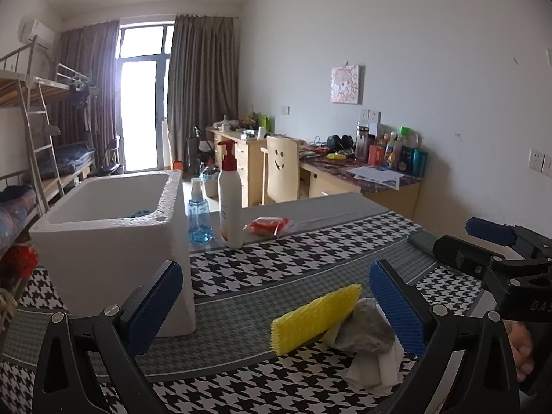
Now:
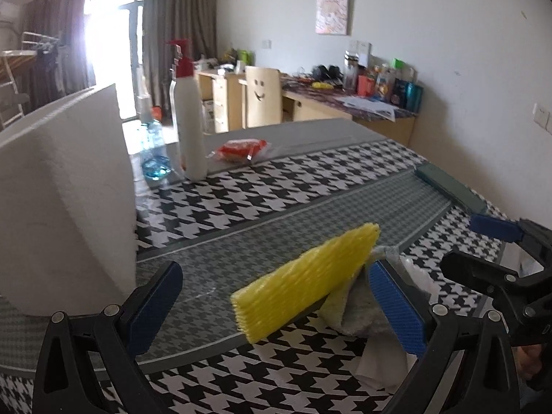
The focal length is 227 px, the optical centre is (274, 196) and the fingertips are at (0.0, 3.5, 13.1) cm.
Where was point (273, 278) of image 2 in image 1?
[295, 312]
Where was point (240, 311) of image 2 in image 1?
[276, 330]
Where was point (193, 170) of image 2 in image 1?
[233, 241]
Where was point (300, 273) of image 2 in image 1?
[310, 311]
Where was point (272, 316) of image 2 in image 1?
[293, 337]
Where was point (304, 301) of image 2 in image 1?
[313, 330]
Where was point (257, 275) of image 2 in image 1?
[283, 314]
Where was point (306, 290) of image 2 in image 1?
[314, 323]
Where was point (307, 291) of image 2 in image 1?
[315, 323]
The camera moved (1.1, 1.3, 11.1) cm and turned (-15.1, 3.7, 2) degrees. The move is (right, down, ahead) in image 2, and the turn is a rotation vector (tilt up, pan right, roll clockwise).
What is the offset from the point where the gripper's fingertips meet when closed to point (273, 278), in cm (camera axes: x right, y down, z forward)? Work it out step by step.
Same point in image 1: (295, 312)
Lens distortion: too large to triangulate
Depth by eye ≈ 12.0 cm
Right of the camera ≈ -0.1 cm
Down from the camera ≈ 4.6 cm
Offset = (right, down, depth) - fingertips = (-0.1, 4.6, 12.0) - (0.0, 3.5, 13.1) = (-0.1, 1.1, -1.1) cm
Between the fingers? yes
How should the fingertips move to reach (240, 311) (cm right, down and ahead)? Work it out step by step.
Same point in image 1: (276, 330)
Lens distortion: too large to triangulate
Depth by eye ≈ 11.3 cm
Right of the camera ≈ -1.9 cm
Down from the camera ≈ 6.4 cm
Offset = (right, down, depth) - fingertips = (-1.9, 6.4, 11.3) - (0.0, 3.5, 13.1) = (-1.9, 2.9, -1.8) cm
Between the fingers? no
